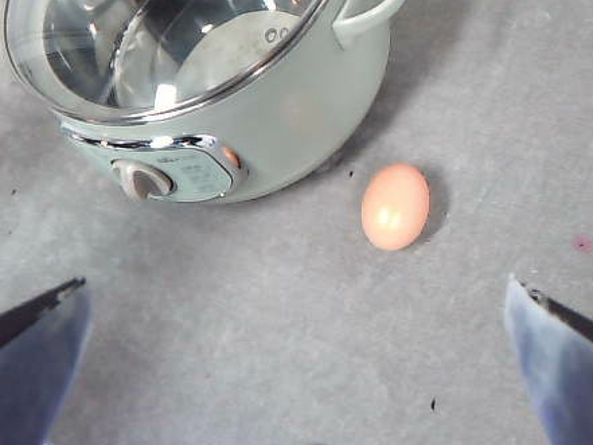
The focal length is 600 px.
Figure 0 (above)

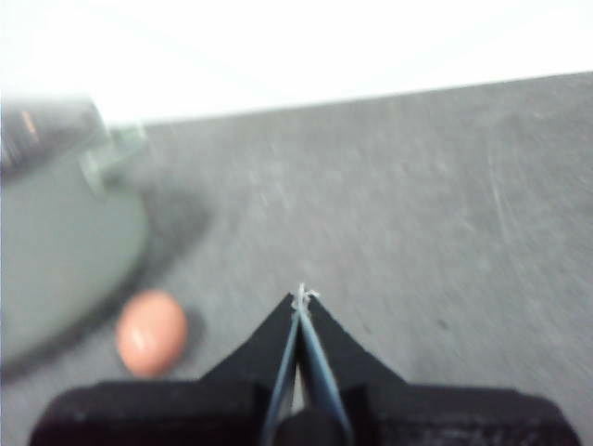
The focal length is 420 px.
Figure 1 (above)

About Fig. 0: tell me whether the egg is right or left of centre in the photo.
right
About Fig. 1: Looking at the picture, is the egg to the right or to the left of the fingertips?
left
